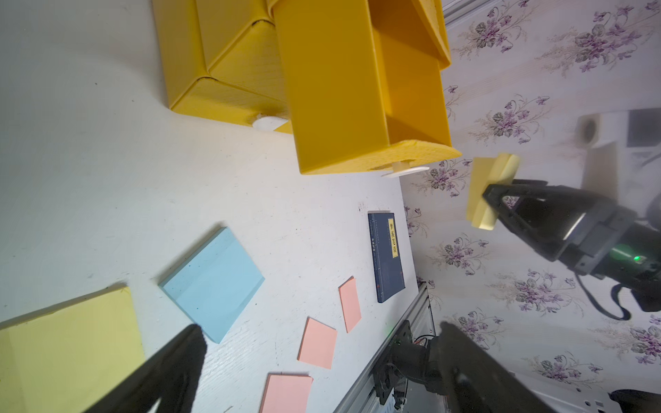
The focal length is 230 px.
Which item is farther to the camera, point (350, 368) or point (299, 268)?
point (350, 368)

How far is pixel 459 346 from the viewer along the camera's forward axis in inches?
3.23

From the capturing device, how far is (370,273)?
51.1cm

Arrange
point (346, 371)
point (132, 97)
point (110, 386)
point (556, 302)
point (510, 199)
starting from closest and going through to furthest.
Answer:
point (110, 386) → point (132, 97) → point (510, 199) → point (346, 371) → point (556, 302)

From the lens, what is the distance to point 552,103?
600 millimetres

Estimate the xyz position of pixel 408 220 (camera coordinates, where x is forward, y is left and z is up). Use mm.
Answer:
(827, -273, -45)

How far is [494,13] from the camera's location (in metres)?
0.629

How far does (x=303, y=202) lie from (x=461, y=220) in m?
0.591

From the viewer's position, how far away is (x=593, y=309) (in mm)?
610

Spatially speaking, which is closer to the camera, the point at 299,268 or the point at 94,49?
the point at 94,49

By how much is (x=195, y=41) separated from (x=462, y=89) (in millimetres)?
749

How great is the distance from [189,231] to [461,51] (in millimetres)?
825

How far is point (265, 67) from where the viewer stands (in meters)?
0.184

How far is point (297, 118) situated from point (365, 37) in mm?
52

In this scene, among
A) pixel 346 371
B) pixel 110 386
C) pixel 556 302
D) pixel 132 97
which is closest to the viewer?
pixel 110 386

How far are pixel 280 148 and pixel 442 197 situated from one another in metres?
0.610

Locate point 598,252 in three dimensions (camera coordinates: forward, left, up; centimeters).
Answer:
(21.2, -24.0, -3.9)

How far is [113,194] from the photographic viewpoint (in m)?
0.188

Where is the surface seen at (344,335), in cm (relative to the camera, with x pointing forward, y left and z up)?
(40.9, -2.5, -21.0)

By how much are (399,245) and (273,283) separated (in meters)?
0.439

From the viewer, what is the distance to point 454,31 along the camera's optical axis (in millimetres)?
684

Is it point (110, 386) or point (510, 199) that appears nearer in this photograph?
point (110, 386)

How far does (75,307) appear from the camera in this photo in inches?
6.39
